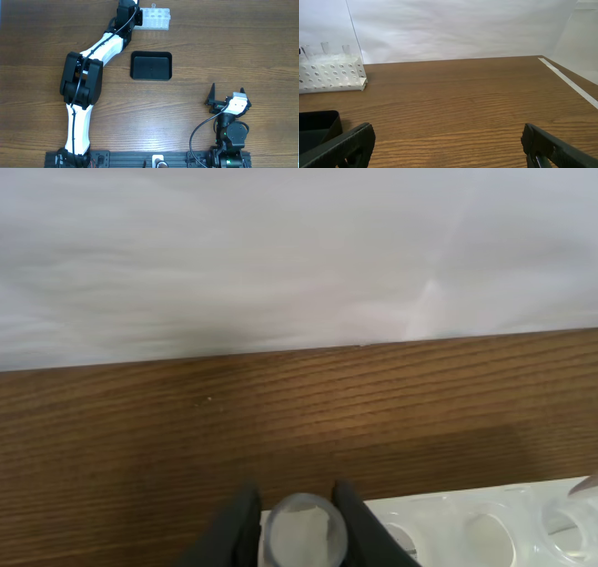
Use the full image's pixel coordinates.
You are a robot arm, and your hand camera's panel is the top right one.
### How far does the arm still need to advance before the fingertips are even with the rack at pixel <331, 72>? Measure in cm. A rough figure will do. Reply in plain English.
The along-axis distance from the fingertips to the rack at pixel <331, 72> works out to 26 cm.

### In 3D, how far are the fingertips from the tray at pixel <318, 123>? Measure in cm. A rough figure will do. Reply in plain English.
From the end effector fingertips to the tray at pixel <318, 123> it is 34 cm.

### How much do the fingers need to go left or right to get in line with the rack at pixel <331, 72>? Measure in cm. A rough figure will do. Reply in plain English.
Measured left/right from the fingertips, the rack at pixel <331, 72> sits 33 cm left.

